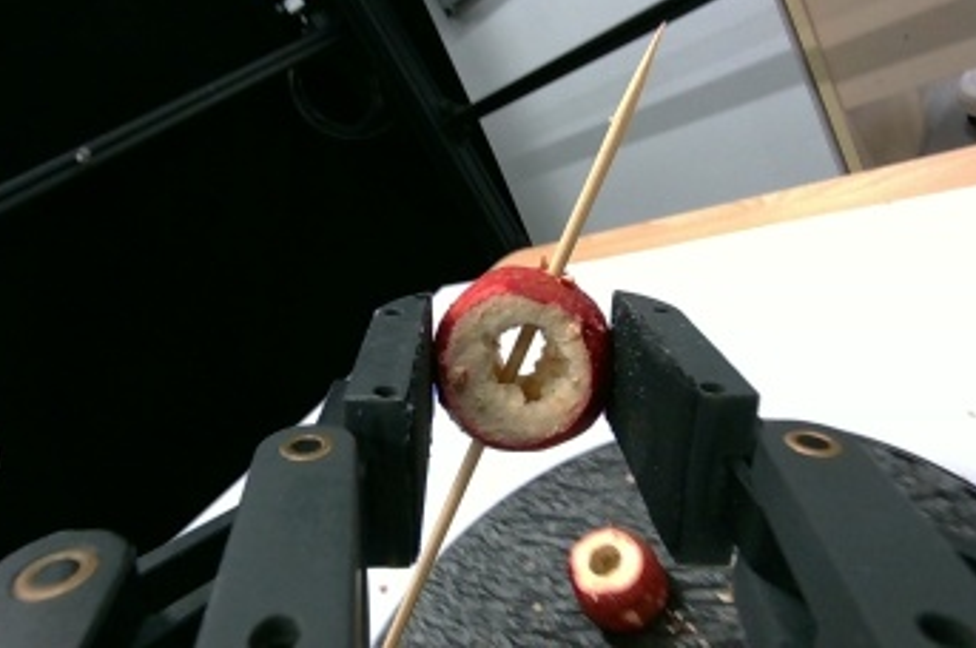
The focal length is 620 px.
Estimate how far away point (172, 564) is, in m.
0.061
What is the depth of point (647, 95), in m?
1.471
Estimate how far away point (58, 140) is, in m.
1.137
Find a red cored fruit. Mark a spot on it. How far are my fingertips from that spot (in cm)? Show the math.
Where the fingertips would meet: at (520, 342), depth ≈ 11.2 cm
Red cored fruit: at (527, 413), depth ≈ 8.8 cm
Forward = object depth − fingertip depth = 8.8 − 11.2 = -2.4 cm
Right of the fingertips ≈ -0.1 cm
Down from the fingertips ≈ 0.9 cm
Distance = √(forward² + right² + down²) = √((-2.4)² + (-0.1)² + 0.9²) = 2.6 cm
